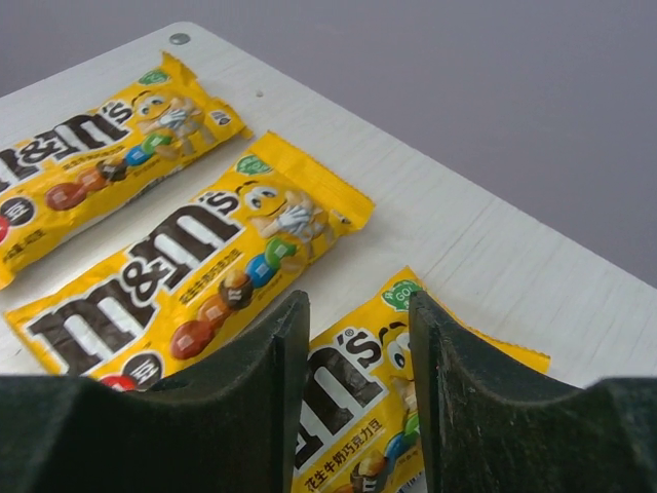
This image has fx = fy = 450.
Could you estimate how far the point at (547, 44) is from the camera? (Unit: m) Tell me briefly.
The point at (547, 44) sits 0.338 m from the camera.

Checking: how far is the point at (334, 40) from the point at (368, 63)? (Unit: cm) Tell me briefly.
The distance separating the point at (334, 40) and the point at (368, 63) is roughly 3.7 cm.

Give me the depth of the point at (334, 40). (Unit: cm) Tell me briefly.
Relative to the camera, the point at (334, 40) sits at a depth of 41.4 cm.

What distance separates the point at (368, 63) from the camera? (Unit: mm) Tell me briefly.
The distance between the lens and the point at (368, 63) is 416 mm.

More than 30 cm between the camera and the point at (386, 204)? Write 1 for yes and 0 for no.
0

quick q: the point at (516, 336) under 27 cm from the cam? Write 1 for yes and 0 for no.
1

